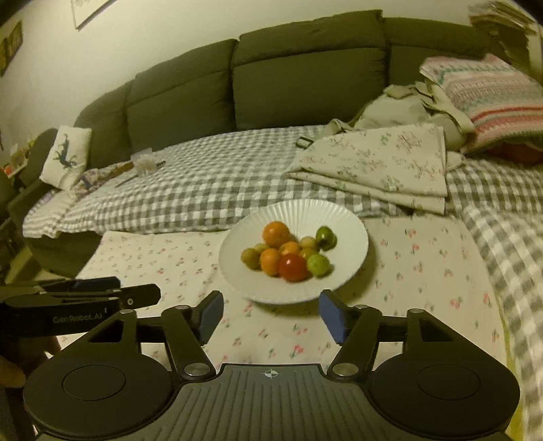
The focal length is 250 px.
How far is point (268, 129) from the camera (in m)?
0.818
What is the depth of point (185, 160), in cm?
72.7
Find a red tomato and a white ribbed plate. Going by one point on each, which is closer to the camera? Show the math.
Red tomato: pixel (293, 268), depth: about 31.7 cm
White ribbed plate: pixel (343, 224), depth: about 36.9 cm
Compare the depths: 31.7 < 36.9
Closer: red tomato
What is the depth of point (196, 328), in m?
0.083
